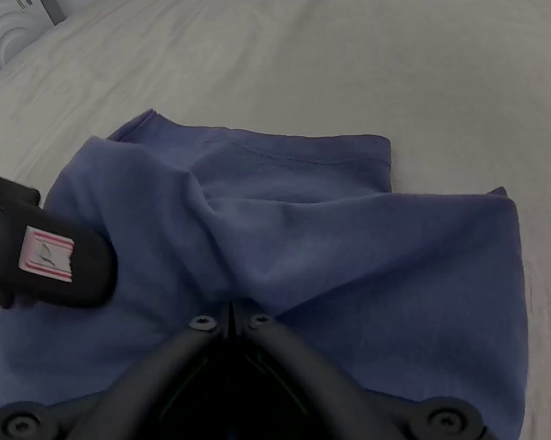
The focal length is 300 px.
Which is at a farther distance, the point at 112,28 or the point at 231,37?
the point at 112,28

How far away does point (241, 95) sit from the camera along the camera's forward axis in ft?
0.695

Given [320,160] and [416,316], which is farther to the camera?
[320,160]

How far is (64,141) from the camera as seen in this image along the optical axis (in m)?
0.233

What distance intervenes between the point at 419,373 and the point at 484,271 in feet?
0.165

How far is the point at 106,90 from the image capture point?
0.893 feet

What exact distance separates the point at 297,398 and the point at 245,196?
0.101 metres

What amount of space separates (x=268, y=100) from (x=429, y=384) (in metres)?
0.195

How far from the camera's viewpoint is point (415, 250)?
0.118 meters

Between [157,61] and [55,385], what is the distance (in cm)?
31.5

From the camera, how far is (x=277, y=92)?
0.676 ft

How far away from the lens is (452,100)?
0.171 m

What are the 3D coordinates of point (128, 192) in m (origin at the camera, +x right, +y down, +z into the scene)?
(-0.067, -0.011, 0.126)

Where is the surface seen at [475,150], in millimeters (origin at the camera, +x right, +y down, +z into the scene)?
(119, -36, 149)

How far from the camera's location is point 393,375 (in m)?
0.107

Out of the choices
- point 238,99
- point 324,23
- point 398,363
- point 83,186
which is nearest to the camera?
point 398,363

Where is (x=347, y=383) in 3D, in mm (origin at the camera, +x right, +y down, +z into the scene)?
(18, 39, 64)

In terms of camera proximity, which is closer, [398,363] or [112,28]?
[398,363]

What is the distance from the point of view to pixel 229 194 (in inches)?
5.89

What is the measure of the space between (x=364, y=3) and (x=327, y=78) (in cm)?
16.7

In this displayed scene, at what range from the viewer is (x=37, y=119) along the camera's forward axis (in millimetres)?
284

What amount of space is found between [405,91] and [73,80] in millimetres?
415

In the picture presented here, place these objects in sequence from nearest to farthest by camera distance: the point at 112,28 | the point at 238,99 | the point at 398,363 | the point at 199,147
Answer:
1. the point at 398,363
2. the point at 199,147
3. the point at 238,99
4. the point at 112,28
